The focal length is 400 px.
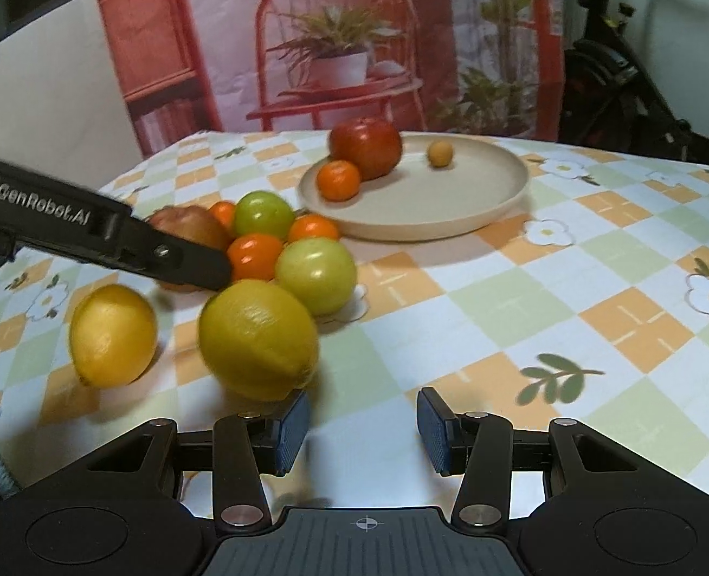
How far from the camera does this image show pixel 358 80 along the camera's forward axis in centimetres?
93.6

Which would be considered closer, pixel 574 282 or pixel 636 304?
pixel 636 304

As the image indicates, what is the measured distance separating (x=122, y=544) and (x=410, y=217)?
29.6cm

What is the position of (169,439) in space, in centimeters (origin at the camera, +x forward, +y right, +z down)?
(7.9, -4.1, 3.3)

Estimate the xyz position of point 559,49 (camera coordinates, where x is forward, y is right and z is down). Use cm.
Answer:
(99.2, 63.7, -76.1)

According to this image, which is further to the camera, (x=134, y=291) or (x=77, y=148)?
(x=77, y=148)

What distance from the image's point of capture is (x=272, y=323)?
0.166 m

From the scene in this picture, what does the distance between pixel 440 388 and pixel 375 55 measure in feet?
3.167

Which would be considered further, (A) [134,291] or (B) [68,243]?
(A) [134,291]

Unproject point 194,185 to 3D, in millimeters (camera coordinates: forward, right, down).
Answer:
(463, -197, -128)

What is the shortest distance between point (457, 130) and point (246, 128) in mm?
597

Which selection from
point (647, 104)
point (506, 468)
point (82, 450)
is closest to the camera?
point (506, 468)

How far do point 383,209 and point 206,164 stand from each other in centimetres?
31.8

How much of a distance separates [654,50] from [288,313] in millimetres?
1577

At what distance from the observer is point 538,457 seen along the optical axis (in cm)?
8.3

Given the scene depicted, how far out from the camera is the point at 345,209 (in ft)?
1.114

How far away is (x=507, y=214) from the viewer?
306mm

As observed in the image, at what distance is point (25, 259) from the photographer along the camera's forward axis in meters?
0.405

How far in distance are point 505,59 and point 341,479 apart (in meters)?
1.211

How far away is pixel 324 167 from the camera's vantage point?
13.56 inches

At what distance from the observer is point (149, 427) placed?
8.3 centimetres

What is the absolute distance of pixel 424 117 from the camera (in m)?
1.048

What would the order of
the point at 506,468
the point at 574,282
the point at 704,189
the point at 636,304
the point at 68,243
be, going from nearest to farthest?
the point at 506,468 → the point at 68,243 → the point at 636,304 → the point at 574,282 → the point at 704,189
